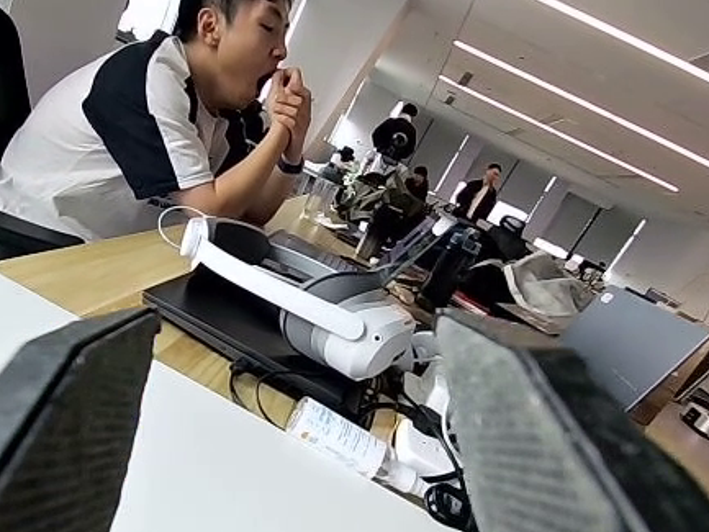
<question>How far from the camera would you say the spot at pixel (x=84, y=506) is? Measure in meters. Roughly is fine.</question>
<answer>Approx. 0.06 m.</answer>
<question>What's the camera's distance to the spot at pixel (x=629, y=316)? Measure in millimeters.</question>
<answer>Approx. 901 mm.</answer>
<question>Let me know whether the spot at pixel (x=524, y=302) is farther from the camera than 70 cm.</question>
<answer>Yes.</answer>
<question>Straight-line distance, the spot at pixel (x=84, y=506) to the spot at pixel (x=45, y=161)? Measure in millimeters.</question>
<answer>Approx. 1007 mm.</answer>
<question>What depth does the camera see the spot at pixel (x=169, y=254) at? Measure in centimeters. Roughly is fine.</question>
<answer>Approx. 72 cm.</answer>
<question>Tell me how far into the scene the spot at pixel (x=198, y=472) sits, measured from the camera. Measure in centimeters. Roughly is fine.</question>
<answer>Approx. 32 cm.</answer>
